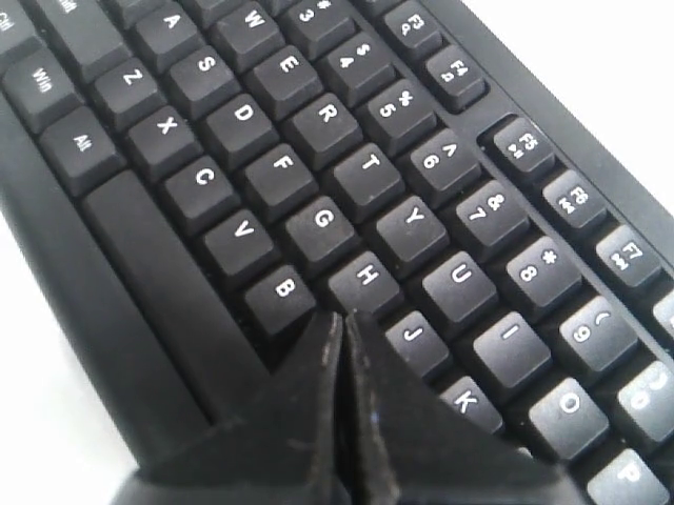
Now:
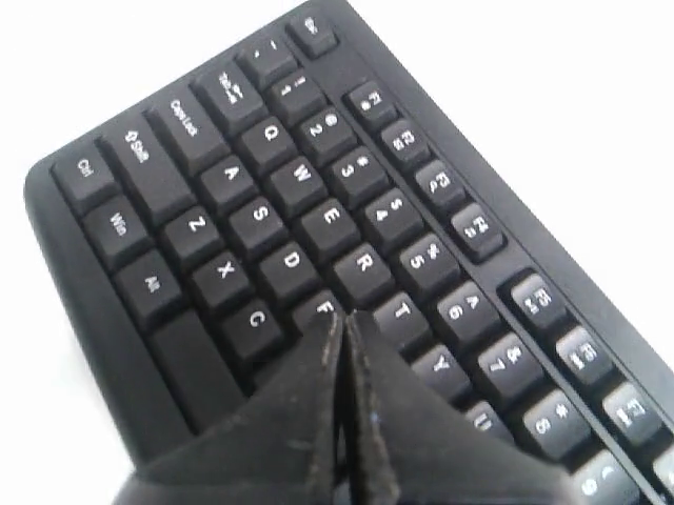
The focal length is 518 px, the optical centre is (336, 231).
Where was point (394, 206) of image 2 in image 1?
[360, 52]
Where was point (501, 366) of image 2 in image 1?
[482, 214]
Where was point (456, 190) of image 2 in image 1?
[431, 33]
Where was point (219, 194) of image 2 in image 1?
[158, 44]
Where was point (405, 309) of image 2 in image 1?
[375, 161]
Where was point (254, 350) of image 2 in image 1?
[202, 210]
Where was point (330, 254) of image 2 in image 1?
[288, 106]
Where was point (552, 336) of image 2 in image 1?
[538, 183]
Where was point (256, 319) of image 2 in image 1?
[204, 177]
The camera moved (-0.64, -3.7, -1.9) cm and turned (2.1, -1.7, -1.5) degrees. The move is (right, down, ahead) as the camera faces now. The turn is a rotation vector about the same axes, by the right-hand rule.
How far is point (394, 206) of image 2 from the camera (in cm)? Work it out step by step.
In image 1: (360, 52)
Lens distortion: small
Without the rotation = (360, 52) rotated by (-2.1, 1.7, 1.5) degrees = (379, 74)
Shift in y = 74 - 206 = -132 px
Pixels from centre = 74 - 231 = -157 px
Depth = (focal length · move down - pixels from centre · move ahead) / shift = (518 · (-3.7) - (-157) · (-1.9)) / (-132) = (-1916.6 - 298.3) / (-132) = -2214.9 / (-132) = 16.8 cm
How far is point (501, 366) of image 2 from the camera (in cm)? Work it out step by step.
In image 1: (482, 214)
Lens distortion: small
Without the rotation = (482, 214) rotated by (-2.1, 1.7, 1.5) degrees = (499, 237)
Shift in y = 237 - 366 = -129 px
Pixels from centre = 237 - 231 = 6 px
Depth = (focal length · move down - pixels from centre · move ahead) / shift = (518 · (-3.7) - 6 · (-1.9)) / (-129) = (-1916.6 - (-11.4)) / (-129) = -1905.2 / (-129) = 14.8 cm
